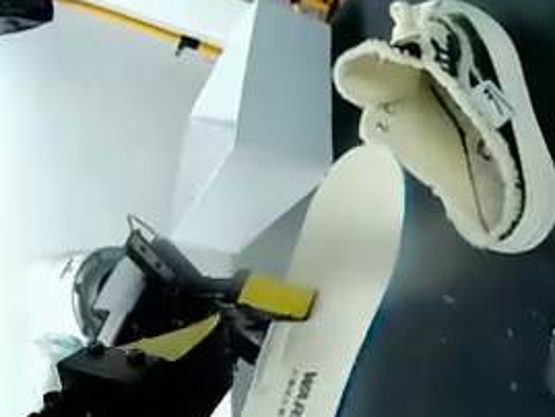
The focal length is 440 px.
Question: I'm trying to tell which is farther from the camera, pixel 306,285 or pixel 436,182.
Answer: Pixel 436,182

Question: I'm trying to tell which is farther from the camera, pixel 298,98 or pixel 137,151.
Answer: Pixel 137,151

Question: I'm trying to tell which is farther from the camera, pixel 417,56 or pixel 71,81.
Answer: Pixel 71,81

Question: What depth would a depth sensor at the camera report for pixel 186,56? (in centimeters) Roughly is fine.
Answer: 203 centimetres

